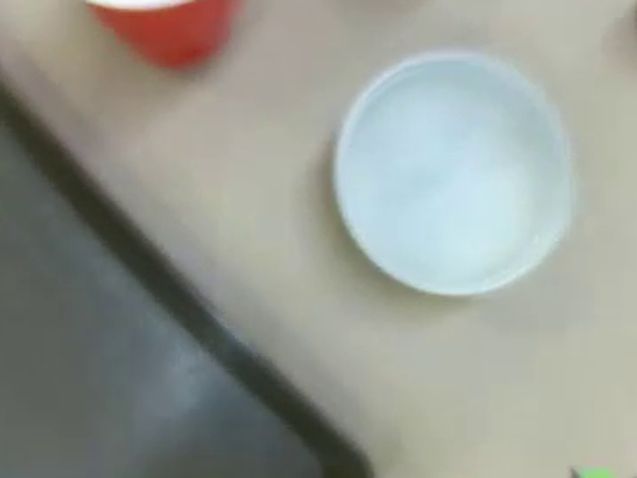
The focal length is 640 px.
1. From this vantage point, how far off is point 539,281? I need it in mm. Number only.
325
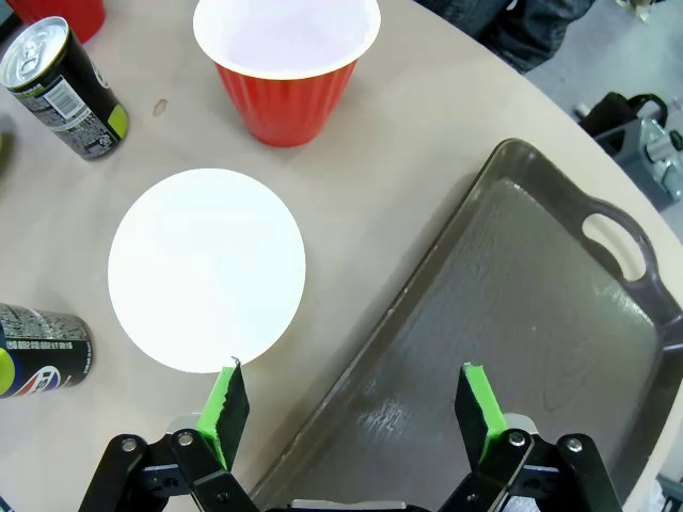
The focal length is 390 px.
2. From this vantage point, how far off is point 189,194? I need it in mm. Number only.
200
